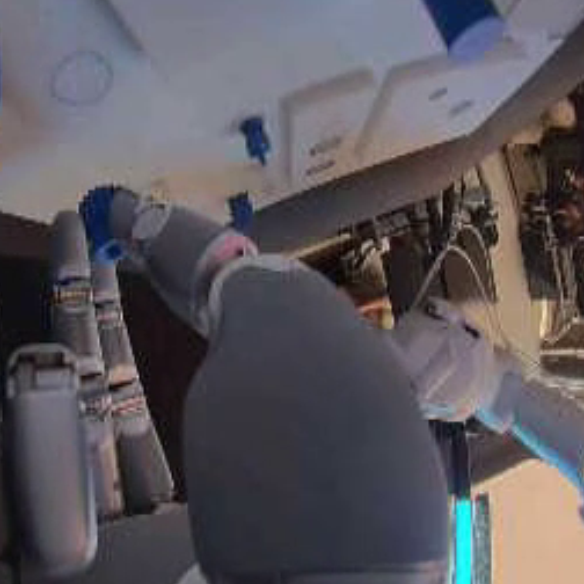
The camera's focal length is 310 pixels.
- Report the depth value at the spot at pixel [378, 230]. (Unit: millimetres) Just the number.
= 1431
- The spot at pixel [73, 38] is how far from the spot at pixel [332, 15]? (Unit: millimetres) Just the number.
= 99
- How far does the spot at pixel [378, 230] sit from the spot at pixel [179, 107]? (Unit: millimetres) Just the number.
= 1378
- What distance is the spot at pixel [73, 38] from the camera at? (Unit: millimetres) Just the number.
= 72
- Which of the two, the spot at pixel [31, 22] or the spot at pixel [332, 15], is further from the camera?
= spot at pixel [332, 15]
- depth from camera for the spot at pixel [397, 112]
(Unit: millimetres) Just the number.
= 216
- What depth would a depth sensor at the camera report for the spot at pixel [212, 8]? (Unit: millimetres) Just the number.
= 89
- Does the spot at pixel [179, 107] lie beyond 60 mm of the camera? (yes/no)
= yes
